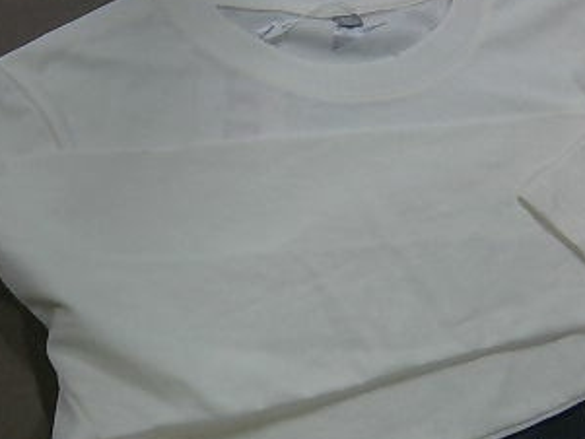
Quick one: depth of the surface at (x=168, y=47)?
Answer:
The camera is 495 millimetres from the surface at (x=168, y=47).
What's the distance between the surface at (x=138, y=92) and the surface at (x=168, y=47)?
Answer:
Close to 35 millimetres.
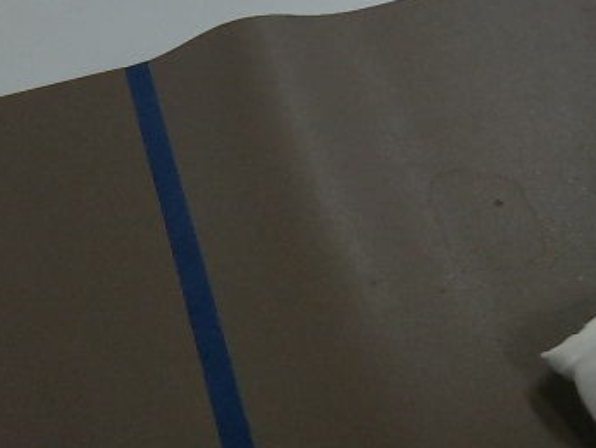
Quick one: depth of the surface at (x=180, y=395)?
Answer:
The camera is 282 millimetres from the surface at (x=180, y=395).
What's the distance between the surface at (x=429, y=288) and the surface at (x=500, y=121)?
Answer:
Close to 84 millimetres.
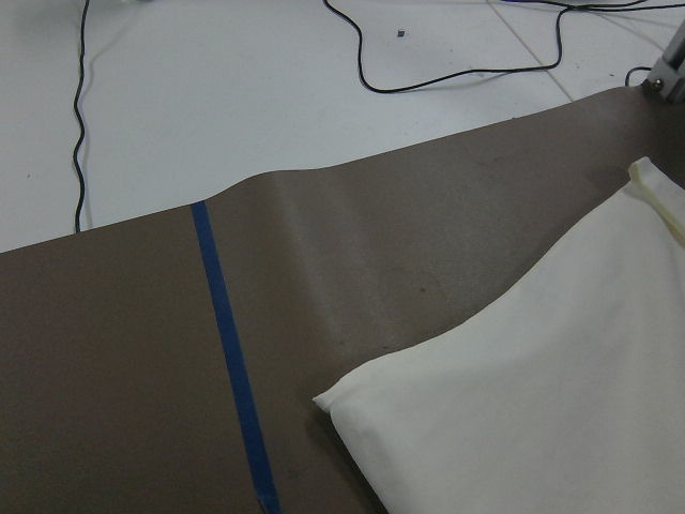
Quick one: depth of the surface at (x=18, y=203)?
Answer:
The camera is 482 millimetres from the surface at (x=18, y=203).
What's the distance between the surface at (x=122, y=108) and the surface at (x=330, y=485)?
Answer:
Close to 475 millimetres.
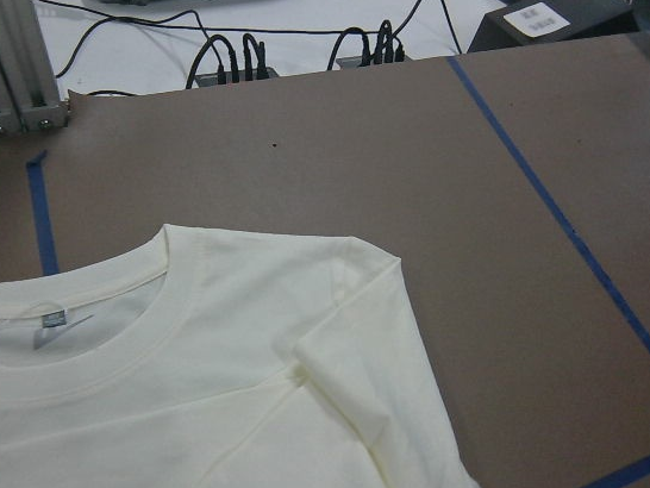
Quick one: depth of the surface at (x=76, y=414)?
Answer:
The camera is 321 millimetres from the surface at (x=76, y=414).
What's the distance between the surface at (x=41, y=444) and the surface at (x=531, y=110)?
Answer:
Close to 500 millimetres.
